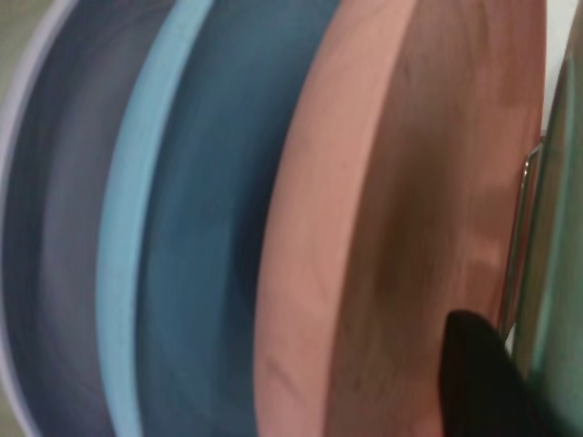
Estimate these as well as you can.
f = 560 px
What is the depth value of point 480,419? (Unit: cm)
8.6 cm

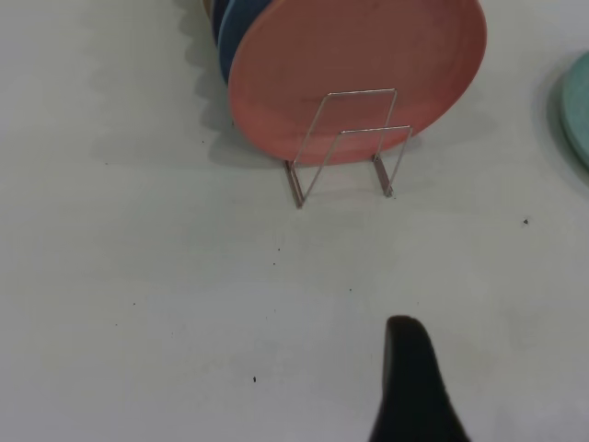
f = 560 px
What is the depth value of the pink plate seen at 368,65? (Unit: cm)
43.2 cm

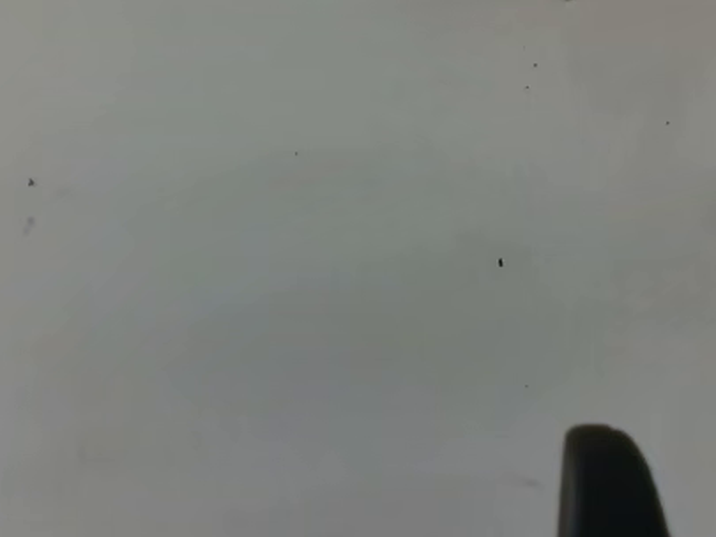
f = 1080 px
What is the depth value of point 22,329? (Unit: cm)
46.7 cm

